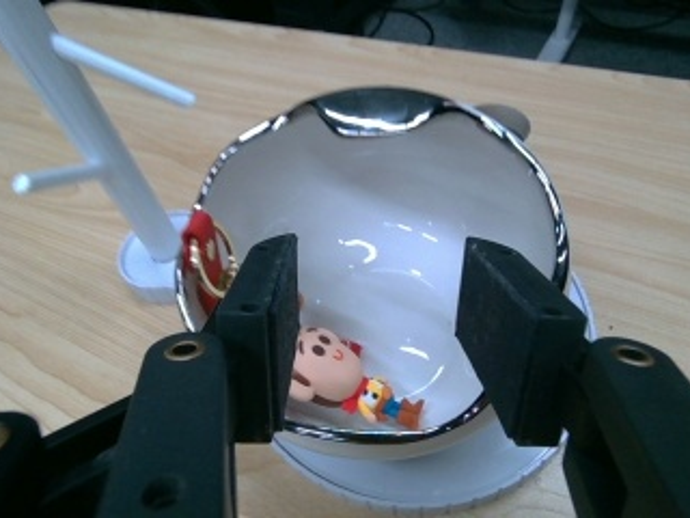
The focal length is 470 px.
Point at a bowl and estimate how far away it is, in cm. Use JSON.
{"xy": [382, 171], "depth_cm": 20.3}
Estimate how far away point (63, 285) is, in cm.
28.5
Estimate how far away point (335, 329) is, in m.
0.20
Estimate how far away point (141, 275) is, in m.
0.26
